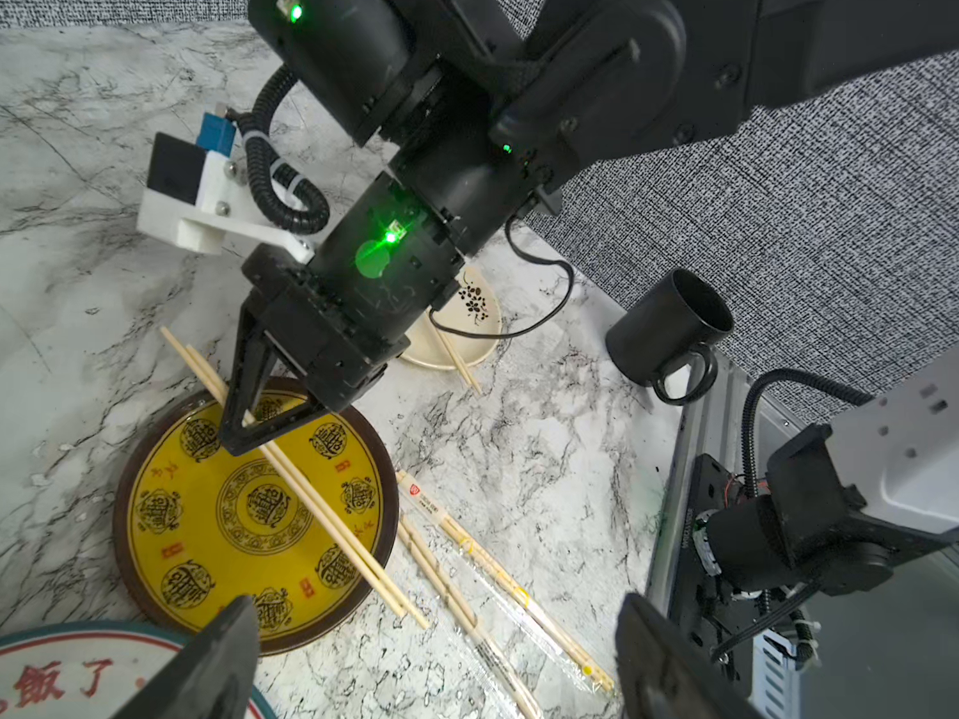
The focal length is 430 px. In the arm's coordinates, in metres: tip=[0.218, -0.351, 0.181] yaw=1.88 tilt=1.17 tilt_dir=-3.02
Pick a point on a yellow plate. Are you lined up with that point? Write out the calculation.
Yellow plate: pixel (217, 535)
Going straight down, the gripper lands at: (297, 677)
Error right in the image ≈ -0.054 m
Error up in the image ≈ 0.058 m
Image right, in the arm's axes = (cos(yaw), sin(yaw)) = (cos(1.88), sin(1.88)) = (-0.304, 0.953)
Image up, in the arm's axes = (-sin(yaw), cos(yaw)) = (-0.953, -0.304)
Move = error right × image right + error up × image up = -0.054 × (-0.304, 0.953) + 0.058 × (-0.953, -0.304) = (-0.039, -0.069) m
Goal = tip + move = (0.218, -0.351) + (-0.039, -0.069) = (0.179, -0.420) m
Distance to move = √((-0.039)² + (-0.069)²) = 0.079 m
Lined up (within 0.02 m)? 0.079 ≥ 0.02, so no
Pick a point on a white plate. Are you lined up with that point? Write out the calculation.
White plate: pixel (473, 311)
Going straight down, the gripper lands at: (297, 677)
Error right in the image ≈ 0.112 m
Error up in the image ≈ 0.275 m
Image right, in the arm's axes = (cos(yaw), sin(yaw)) = (cos(1.88), sin(1.88)) = (-0.304, 0.953)
Image up, in the arm's axes = (-sin(yaw), cos(yaw)) = (-0.953, -0.304)
Move = error right × image right + error up × image up = 0.112 × (-0.304, 0.953) + 0.275 × (-0.953, -0.304) = (-0.296, 0.023) m
Goal = tip + move = (0.218, -0.351) + (-0.296, 0.023) = (-0.078, -0.328) m
Distance to move = √((-0.296)² + 0.023²) = 0.297 m
Lined up (within 0.02 m)? 0.297 ≥ 0.02, so no
